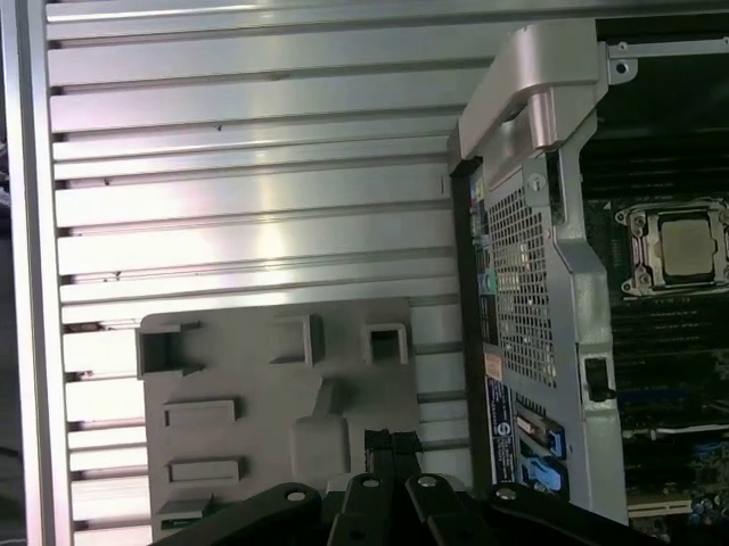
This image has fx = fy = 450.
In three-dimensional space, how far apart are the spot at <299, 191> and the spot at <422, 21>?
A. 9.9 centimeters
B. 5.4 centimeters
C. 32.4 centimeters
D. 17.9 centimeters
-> D
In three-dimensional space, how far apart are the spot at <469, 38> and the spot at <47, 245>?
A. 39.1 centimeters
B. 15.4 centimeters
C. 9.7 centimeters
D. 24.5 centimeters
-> A
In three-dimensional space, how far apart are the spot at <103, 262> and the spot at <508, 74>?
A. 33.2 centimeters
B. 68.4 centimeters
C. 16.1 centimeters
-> A
